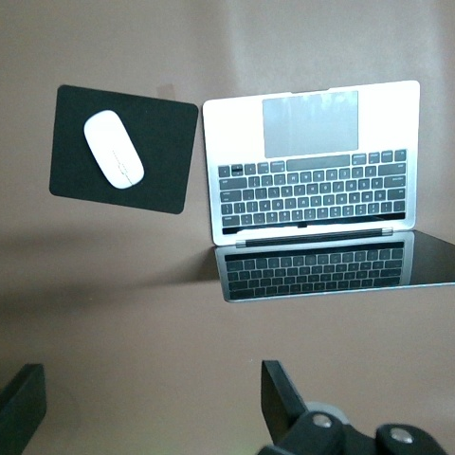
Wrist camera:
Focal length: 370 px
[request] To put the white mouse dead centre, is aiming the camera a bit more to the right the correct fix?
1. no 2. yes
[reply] 1
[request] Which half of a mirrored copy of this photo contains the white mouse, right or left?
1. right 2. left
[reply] 1
